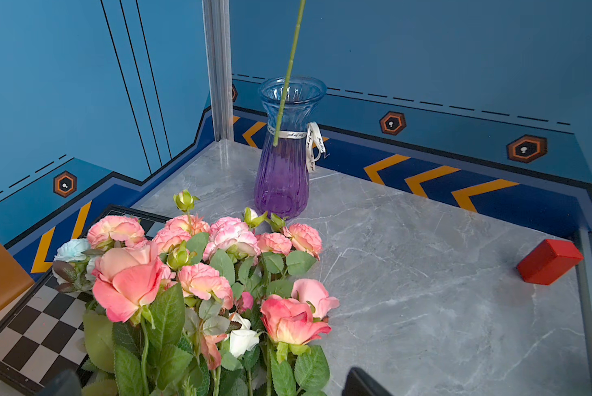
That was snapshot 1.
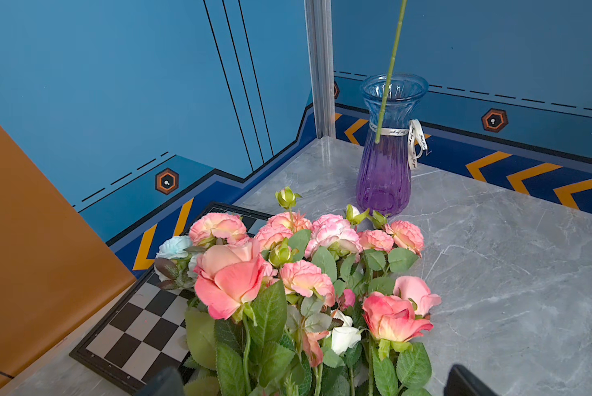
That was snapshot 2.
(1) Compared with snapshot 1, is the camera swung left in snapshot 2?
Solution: yes
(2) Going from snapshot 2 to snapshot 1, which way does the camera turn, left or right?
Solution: right
